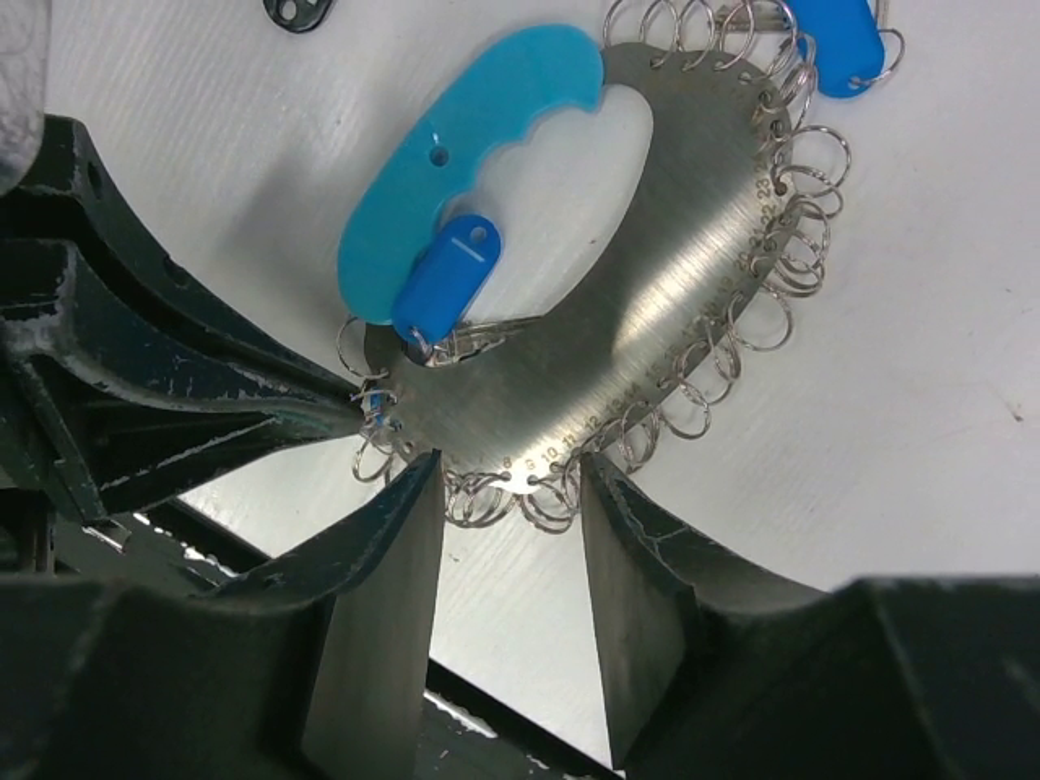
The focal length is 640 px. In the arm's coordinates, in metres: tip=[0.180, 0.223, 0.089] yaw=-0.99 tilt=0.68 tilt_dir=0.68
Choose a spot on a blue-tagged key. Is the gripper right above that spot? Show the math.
Blue-tagged key: at (457, 267)
Where the gripper would land: (531, 392)
Error right in the picture ≈ -0.025 m
Error up in the picture ≈ 0.044 m
Picture right, in the arm's axes = (cos(yaw), sin(yaw)) = (cos(-0.99), sin(-0.99)) = (0.549, -0.836)
Picture up, in the arm's axes = (-sin(yaw), cos(yaw)) = (0.836, 0.549)
Move = error right × picture right + error up × picture up = -0.025 × (0.549, -0.836) + 0.044 × (0.836, 0.549) = (0.023, 0.045) m
New position = tip + move = (0.180, 0.223) + (0.023, 0.045) = (0.203, 0.268) m
Distance to move = √(0.023² + 0.045²) = 0.051 m
Lined up (within 0.02 m)? 0.051 ≥ 0.02, so no
